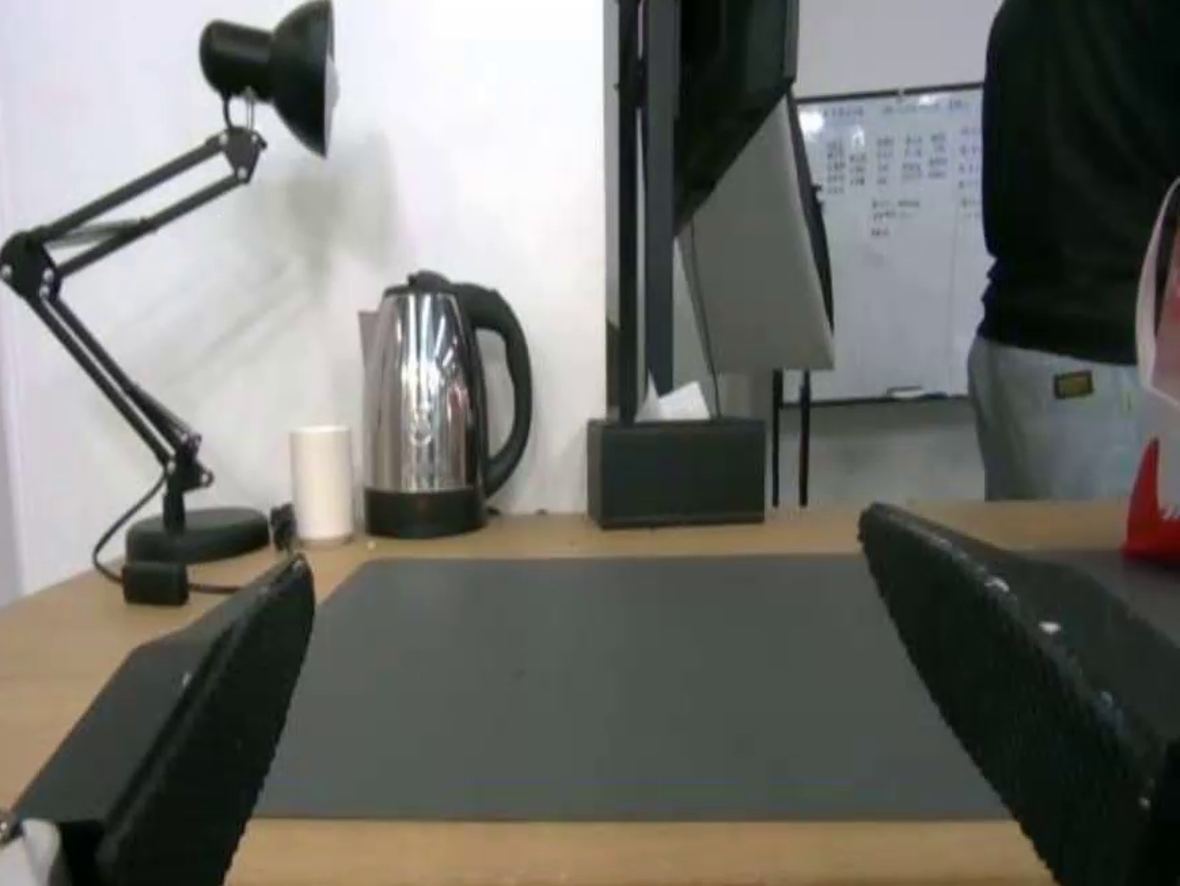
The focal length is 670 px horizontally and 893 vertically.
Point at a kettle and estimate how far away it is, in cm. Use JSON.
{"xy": [435, 473], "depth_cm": 75.5}
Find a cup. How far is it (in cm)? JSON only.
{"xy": [318, 449], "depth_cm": 71.7}
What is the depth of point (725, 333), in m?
2.077
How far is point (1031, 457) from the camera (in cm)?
113.3
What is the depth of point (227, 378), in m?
0.905
